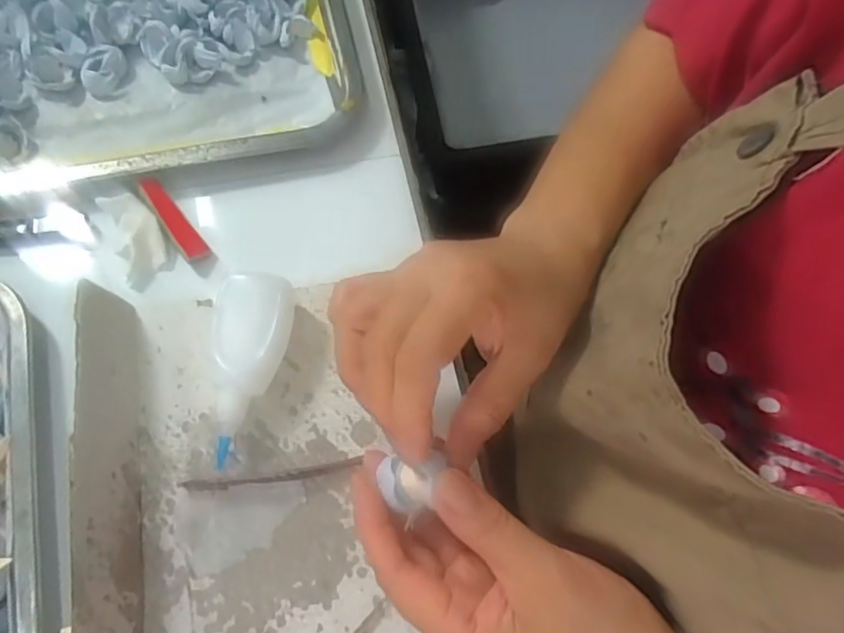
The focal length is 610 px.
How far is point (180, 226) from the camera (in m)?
0.364
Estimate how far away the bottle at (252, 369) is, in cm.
32.6
